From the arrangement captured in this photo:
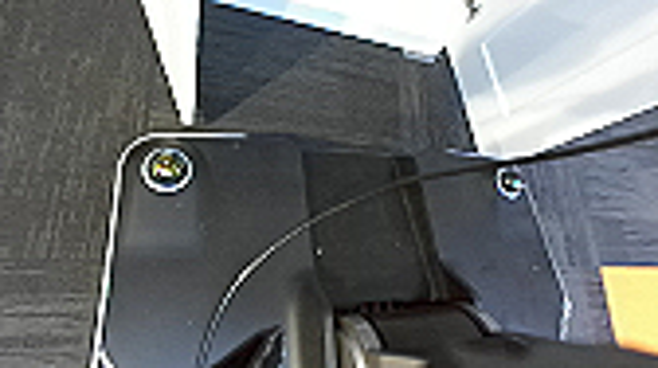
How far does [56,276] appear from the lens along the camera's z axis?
578 mm

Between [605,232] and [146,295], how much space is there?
1.275 meters

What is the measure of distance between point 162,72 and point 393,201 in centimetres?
54.1

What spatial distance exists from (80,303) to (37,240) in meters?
0.126

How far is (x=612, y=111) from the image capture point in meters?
0.613

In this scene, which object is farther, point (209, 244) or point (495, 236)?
point (495, 236)

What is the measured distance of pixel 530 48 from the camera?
0.748m

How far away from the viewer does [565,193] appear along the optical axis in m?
1.069

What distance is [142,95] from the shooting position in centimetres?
69.6

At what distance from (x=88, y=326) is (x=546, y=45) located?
100.5cm

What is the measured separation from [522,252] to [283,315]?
0.407 meters

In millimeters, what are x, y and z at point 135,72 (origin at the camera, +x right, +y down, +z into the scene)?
(-380, -244, 702)

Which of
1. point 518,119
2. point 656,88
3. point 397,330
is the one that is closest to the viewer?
point 397,330

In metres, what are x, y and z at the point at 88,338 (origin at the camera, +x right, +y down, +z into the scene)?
(-0.388, 0.238, 0.573)

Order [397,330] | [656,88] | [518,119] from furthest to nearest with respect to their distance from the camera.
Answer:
[518,119] > [656,88] > [397,330]

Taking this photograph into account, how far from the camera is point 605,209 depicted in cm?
110.9

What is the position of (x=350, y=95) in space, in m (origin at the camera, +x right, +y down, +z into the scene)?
(0.066, -0.245, 0.880)

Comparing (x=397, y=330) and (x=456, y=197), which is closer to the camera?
(x=397, y=330)

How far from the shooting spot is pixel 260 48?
32.37 inches

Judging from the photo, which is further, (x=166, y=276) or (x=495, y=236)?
(x=495, y=236)

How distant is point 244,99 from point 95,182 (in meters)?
0.334

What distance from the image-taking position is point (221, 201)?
0.428 m

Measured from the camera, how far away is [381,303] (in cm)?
47.4
